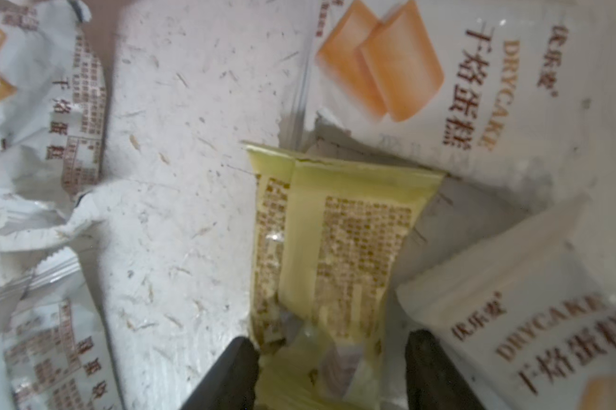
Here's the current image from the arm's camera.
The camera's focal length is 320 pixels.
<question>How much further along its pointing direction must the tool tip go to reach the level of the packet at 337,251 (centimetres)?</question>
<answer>About 0.9 centimetres</answer>
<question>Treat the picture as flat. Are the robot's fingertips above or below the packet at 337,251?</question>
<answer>Below</answer>
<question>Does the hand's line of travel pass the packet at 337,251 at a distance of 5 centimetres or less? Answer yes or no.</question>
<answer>Yes</answer>
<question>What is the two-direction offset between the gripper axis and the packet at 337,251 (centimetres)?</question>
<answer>0.3 centimetres to the right; 3.0 centimetres up</answer>
